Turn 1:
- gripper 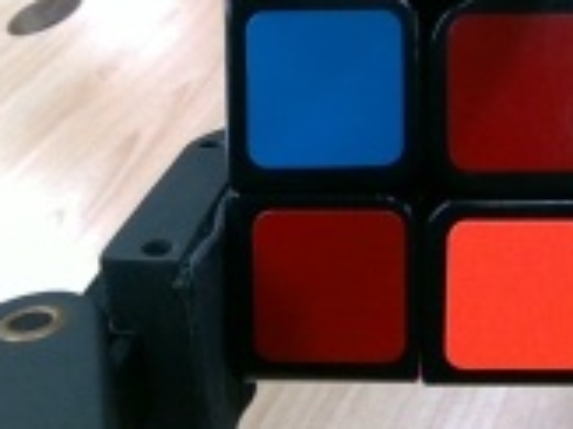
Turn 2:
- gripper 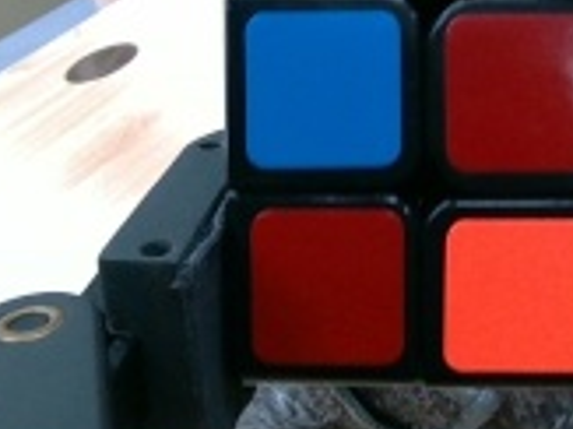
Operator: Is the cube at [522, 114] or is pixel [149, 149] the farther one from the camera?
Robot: pixel [149, 149]
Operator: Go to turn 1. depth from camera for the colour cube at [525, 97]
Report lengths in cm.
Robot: 7.8 cm
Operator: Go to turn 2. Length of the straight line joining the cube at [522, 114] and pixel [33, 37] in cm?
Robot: 176.7 cm
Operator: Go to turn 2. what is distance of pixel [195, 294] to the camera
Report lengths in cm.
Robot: 7.9 cm
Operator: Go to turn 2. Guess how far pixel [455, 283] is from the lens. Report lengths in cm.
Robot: 8.2 cm
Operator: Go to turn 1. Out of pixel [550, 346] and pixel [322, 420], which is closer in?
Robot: pixel [550, 346]
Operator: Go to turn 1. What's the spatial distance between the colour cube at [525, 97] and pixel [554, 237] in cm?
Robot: 1.5 cm
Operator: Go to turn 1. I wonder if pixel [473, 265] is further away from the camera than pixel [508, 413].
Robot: no
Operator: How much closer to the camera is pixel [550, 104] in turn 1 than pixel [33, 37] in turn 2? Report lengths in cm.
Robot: 163.7 cm
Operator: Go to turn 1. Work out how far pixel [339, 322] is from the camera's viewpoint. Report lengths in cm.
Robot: 8.5 cm
